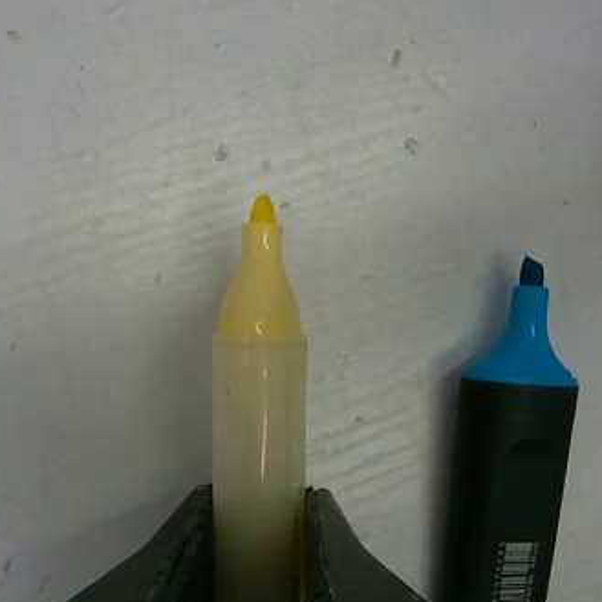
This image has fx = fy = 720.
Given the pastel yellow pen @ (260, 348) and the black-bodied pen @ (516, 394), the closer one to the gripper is the pastel yellow pen.
